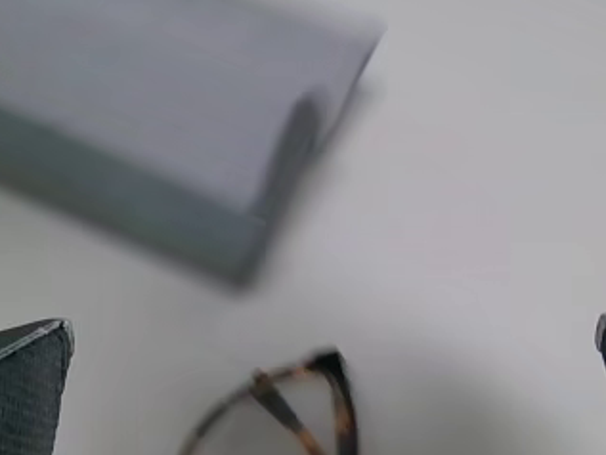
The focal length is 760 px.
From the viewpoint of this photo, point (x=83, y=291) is 8 inches away.
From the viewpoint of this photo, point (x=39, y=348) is 4 inches away.
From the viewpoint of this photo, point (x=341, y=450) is 7 inches away.
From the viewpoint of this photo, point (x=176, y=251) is 9 inches away.
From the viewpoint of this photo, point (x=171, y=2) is 13 inches away.
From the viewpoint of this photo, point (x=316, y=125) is 11 inches away.
